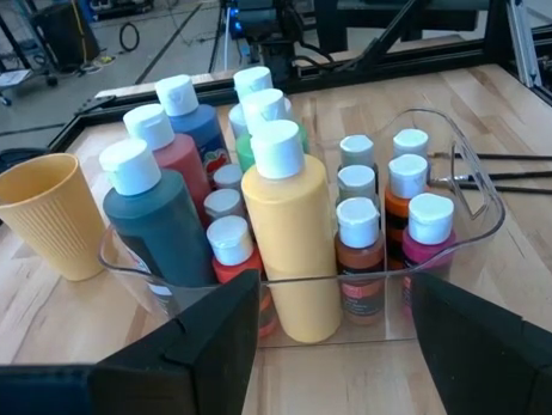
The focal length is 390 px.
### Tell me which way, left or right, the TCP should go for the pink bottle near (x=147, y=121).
Left.

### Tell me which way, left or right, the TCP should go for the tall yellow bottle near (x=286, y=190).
Left.

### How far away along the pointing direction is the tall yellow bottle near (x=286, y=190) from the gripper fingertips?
4.0 inches.

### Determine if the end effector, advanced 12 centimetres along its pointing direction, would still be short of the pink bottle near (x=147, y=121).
Yes.

